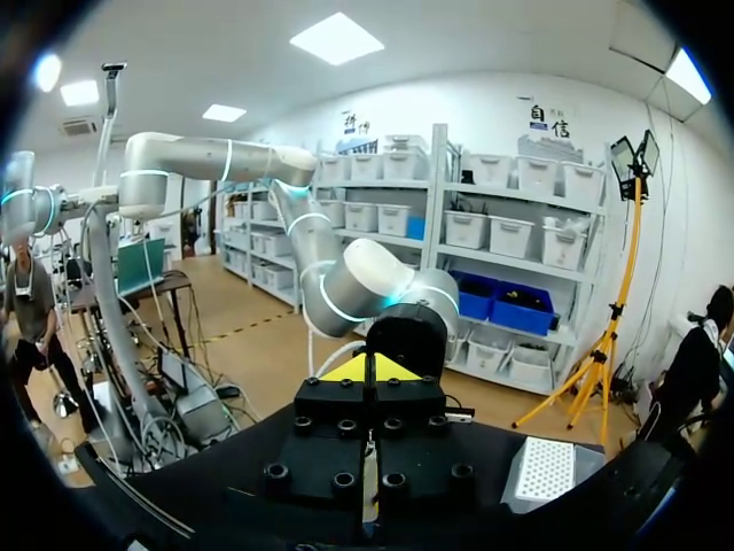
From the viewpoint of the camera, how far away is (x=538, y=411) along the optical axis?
112.6cm

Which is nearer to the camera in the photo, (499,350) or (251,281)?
(499,350)

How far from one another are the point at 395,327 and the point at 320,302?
203mm

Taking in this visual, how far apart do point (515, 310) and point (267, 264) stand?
284.2cm

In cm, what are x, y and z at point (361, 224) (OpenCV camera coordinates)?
(-8.0, -35.1, 193.2)

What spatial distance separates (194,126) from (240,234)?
2440 mm

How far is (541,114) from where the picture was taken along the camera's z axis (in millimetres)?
1324

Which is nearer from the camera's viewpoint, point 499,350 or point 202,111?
point 499,350

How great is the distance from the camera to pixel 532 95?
131.9cm

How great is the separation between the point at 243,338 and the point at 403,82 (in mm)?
2979

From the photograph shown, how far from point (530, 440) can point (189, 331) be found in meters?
2.59

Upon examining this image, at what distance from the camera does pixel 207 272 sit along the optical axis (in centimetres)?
356.1

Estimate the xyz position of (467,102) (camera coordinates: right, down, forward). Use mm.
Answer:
(858, -1483, 1681)

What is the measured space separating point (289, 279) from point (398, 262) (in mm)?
2712

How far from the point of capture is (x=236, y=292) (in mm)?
2894

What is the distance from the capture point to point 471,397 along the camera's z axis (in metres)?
1.37

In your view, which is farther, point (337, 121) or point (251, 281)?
point (251, 281)

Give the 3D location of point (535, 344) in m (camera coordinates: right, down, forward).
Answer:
(1.318, 0.621, 1.560)

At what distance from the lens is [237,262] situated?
3447mm

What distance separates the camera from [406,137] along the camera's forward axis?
64.39 inches

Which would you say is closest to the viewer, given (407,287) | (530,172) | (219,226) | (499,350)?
(407,287)

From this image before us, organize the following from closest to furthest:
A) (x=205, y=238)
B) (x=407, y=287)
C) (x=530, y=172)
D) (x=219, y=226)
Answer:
(x=407, y=287) → (x=530, y=172) → (x=219, y=226) → (x=205, y=238)

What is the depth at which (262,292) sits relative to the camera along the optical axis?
2993mm
